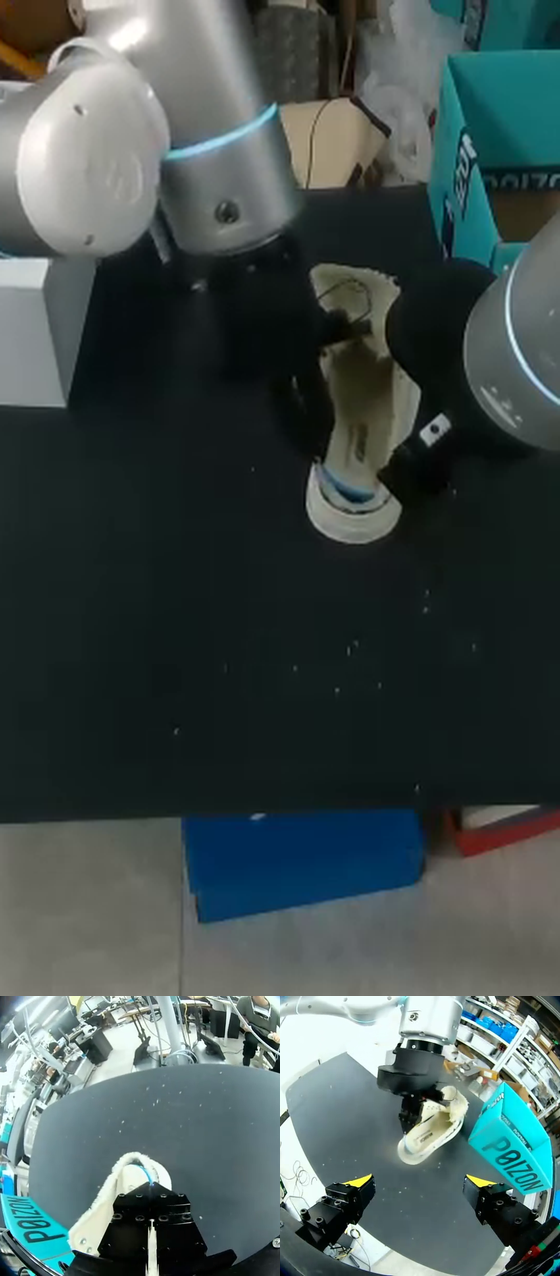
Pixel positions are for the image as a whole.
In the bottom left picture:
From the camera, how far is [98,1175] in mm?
208

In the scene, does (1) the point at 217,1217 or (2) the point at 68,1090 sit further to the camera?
(2) the point at 68,1090

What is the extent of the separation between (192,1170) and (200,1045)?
1.154 meters

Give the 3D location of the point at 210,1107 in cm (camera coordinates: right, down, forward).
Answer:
(11.4, -4.7, 17.3)

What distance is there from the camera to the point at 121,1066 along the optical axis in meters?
1.540

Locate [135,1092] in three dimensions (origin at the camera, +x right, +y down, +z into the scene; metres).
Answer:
(-0.010, -0.088, 0.241)

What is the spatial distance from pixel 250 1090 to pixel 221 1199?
0.201 metres

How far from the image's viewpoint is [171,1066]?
0.765ft

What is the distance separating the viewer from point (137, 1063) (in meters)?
0.917

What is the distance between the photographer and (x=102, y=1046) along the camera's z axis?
1.639 meters

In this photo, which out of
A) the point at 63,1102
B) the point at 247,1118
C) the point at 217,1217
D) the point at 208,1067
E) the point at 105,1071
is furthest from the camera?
the point at 105,1071

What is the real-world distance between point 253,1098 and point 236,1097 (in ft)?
0.132

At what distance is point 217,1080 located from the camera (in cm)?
18.3

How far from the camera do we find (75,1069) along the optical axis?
147.3 centimetres

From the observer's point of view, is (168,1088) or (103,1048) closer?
(168,1088)

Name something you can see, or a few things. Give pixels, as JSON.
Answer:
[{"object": "teal shoebox", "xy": [31, 1224]}]

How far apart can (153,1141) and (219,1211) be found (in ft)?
0.485

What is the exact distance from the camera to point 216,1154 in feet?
0.487
